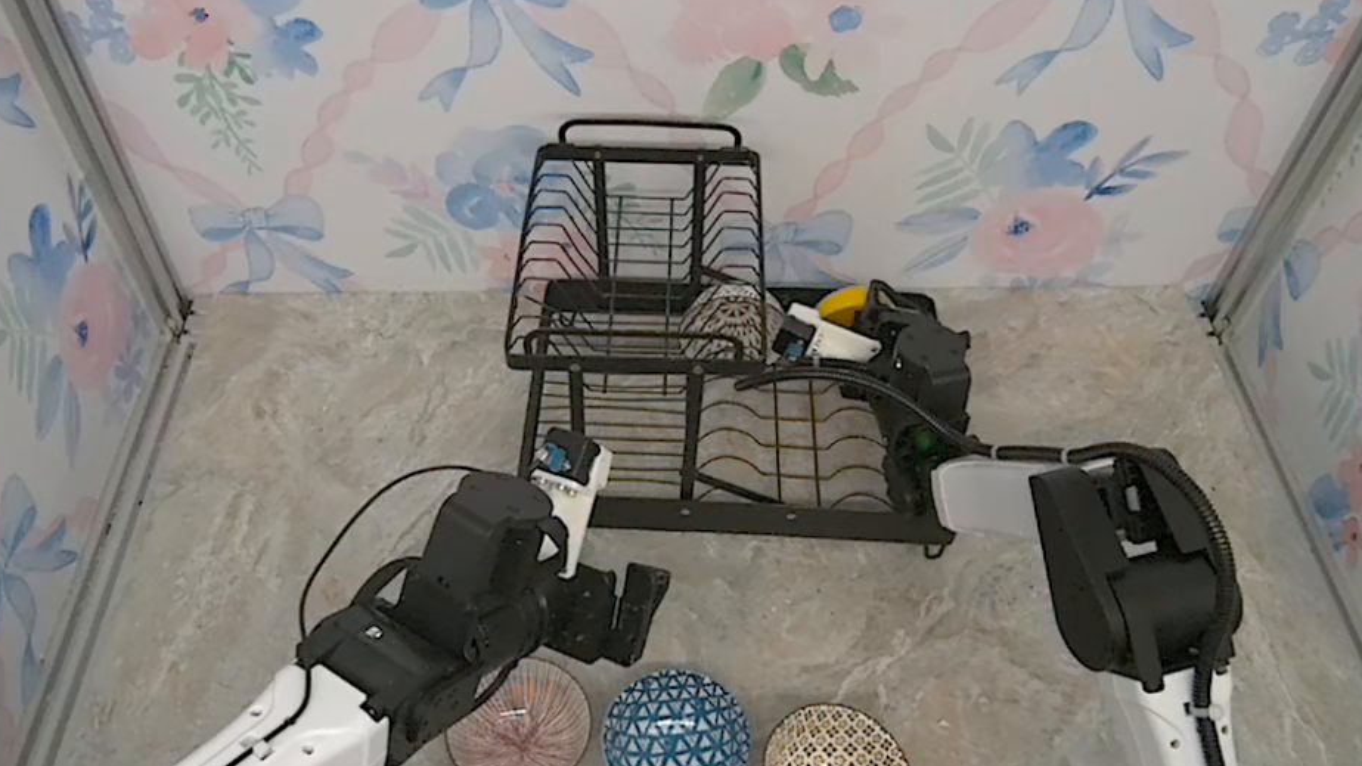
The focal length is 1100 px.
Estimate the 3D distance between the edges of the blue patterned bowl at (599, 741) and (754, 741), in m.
0.124
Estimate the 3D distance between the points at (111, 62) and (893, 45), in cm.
73.0
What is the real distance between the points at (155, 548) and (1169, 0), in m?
1.060
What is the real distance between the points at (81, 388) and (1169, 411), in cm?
109.9
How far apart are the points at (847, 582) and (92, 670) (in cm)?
67.7
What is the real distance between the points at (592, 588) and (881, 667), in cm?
35.4
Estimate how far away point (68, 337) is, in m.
1.073
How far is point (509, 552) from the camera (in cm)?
62.2
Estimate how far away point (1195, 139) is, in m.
1.105
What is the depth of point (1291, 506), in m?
1.115
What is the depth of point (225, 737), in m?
0.519
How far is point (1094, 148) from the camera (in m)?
1.119
